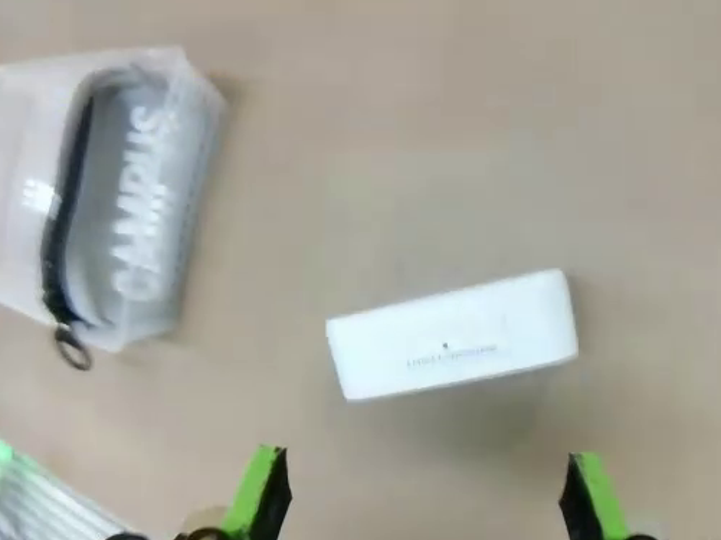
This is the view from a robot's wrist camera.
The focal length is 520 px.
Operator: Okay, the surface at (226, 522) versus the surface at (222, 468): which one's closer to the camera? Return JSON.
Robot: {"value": "surface at (226, 522)"}
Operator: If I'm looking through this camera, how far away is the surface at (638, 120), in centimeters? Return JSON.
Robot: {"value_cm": 29.9}
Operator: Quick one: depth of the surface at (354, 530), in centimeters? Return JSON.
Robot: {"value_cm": 34.9}
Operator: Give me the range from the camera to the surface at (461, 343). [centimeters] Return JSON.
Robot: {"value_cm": 26.3}
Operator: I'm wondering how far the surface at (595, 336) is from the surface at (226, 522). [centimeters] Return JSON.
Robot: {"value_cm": 27.0}
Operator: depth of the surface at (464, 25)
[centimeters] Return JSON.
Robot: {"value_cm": 33.8}
